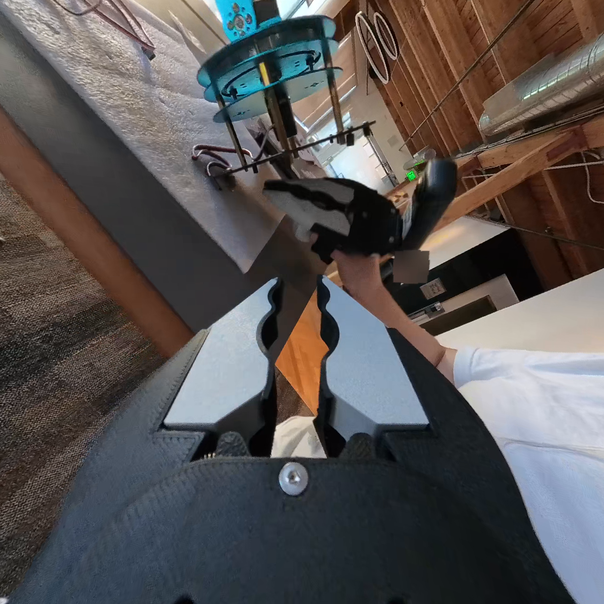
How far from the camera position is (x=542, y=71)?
230.1 centimetres

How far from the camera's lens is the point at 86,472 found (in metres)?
0.06

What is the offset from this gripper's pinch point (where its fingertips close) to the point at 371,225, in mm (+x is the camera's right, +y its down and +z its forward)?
(80, -72, 133)

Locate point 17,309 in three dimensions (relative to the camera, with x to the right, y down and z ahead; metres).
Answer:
(-1.009, 0.025, 0.899)

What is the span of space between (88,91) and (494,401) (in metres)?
0.43

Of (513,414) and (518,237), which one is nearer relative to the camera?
(513,414)

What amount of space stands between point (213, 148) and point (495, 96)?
3955 mm

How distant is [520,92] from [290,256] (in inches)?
142.48

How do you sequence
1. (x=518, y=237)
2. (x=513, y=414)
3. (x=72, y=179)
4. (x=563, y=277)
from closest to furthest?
1. (x=72, y=179)
2. (x=513, y=414)
3. (x=563, y=277)
4. (x=518, y=237)

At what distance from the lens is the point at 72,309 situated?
3.382 feet

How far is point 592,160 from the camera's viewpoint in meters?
2.44

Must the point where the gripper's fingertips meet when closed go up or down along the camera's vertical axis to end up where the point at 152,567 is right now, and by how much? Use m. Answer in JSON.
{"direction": "down", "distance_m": 0.056}

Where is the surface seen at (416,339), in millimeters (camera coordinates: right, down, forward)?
(176, 57, 388)

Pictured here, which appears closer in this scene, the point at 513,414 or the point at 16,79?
the point at 16,79

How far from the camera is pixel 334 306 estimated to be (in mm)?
107

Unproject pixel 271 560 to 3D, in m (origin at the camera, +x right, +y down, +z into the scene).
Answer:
(-0.005, 0.041, 0.041)

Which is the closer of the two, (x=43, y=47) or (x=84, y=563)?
(x=84, y=563)

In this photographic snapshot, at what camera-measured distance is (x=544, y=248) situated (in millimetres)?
4338

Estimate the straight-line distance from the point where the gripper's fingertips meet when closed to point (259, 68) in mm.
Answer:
156

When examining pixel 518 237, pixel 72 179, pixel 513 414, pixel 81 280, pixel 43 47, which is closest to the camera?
pixel 72 179

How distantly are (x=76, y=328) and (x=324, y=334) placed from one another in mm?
1286

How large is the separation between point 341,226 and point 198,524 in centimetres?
26.8

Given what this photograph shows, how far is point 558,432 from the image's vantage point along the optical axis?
211mm

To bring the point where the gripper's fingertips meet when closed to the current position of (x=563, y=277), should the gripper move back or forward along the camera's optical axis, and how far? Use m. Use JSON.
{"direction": "forward", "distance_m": 4.182}

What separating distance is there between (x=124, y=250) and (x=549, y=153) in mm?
3539

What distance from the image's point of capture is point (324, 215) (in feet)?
0.89

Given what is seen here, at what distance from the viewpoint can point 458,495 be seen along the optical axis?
0.05 m
